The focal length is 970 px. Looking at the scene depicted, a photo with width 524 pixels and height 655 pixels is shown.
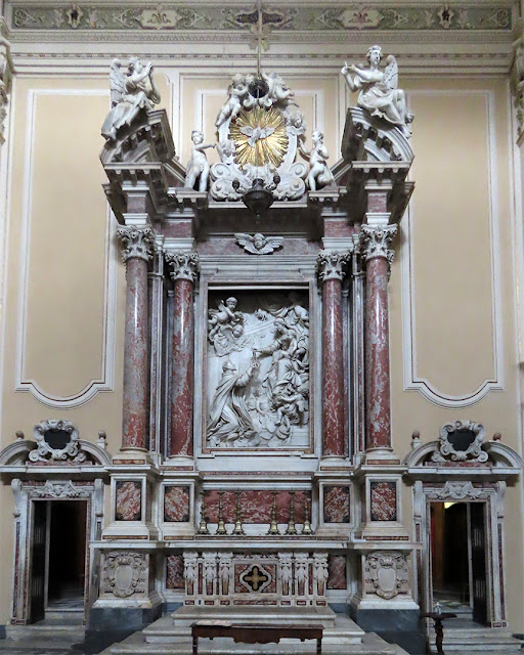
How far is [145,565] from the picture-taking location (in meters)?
9.92

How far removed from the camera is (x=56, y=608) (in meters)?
11.6

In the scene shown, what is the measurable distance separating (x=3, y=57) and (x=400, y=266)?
5.58 metres

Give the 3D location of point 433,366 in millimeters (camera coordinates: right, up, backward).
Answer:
(2057, -473, -11672)

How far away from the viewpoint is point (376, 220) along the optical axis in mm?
10953

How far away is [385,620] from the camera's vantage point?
976 centimetres

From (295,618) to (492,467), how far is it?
3237mm

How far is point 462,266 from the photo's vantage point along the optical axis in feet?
39.1

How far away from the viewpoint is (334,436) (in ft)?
36.2

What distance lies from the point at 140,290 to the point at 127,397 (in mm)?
1220

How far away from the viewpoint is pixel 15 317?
11.8 metres

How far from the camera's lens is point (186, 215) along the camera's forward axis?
37.6 feet

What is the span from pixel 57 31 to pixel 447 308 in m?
6.11

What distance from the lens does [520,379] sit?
1165cm

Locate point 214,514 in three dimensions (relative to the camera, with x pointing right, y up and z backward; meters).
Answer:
(-0.54, -2.14, -11.12)

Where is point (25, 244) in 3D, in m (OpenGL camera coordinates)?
(-2.93, 1.03, -12.01)

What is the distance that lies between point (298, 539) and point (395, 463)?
1.32 m

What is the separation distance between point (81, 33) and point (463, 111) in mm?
4997
